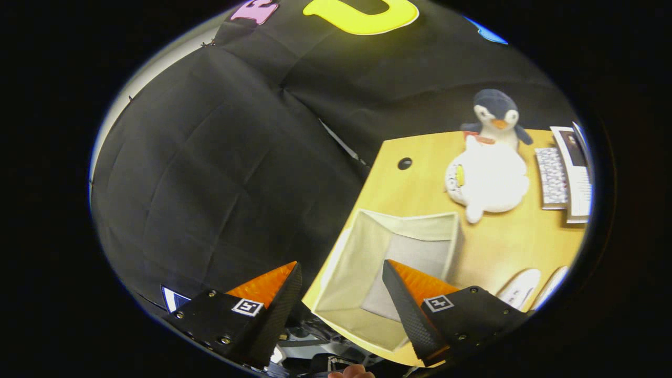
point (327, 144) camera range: 904 millimetres
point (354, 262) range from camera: 299 millimetres
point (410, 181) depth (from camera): 486 millimetres
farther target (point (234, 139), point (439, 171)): Point (234, 139)
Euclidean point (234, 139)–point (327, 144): 490 millimetres
